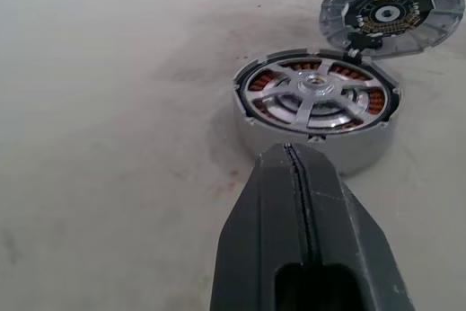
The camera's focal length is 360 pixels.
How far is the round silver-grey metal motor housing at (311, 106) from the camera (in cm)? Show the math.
Physical span ≈ 9.2 cm
Edge pixels: (234, 90), (394, 123)
Apparent span = sqrt((394 - 234)^2 + (123 - 90)^2) = 163 px
Depth = focal length * physical span / apparent span = 360 * 9.2 / 163 = 20.3 cm
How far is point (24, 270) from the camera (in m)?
0.15
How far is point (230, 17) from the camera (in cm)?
37.8
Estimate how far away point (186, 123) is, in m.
0.23
